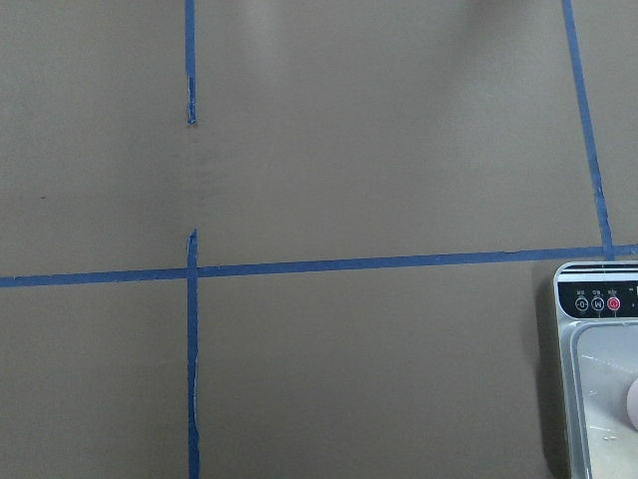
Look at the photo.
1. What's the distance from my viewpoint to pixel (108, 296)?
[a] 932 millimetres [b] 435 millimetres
[b] 435 millimetres
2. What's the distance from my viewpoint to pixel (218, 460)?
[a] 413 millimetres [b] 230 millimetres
[a] 413 millimetres
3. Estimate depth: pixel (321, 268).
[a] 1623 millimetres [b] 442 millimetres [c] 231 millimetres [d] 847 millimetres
[b] 442 millimetres
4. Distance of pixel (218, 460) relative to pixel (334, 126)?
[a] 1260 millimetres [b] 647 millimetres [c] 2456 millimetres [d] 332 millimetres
[d] 332 millimetres
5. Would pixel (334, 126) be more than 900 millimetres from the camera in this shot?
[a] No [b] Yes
[a] No
